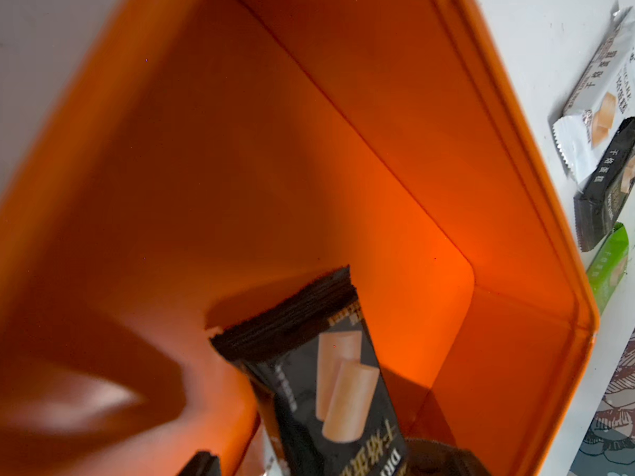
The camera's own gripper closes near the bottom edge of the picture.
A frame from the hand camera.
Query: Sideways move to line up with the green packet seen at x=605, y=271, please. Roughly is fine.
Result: right 23 cm
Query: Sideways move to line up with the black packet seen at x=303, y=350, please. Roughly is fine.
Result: left 1 cm
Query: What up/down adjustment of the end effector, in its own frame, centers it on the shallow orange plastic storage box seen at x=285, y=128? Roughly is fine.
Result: up 7 cm
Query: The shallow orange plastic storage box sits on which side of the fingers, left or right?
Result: left
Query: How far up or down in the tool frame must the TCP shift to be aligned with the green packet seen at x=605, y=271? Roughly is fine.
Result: down 5 cm
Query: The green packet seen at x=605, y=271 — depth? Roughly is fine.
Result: 30 cm
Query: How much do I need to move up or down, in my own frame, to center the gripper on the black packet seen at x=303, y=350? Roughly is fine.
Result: up 2 cm
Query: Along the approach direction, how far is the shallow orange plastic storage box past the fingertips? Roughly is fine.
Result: 4 cm
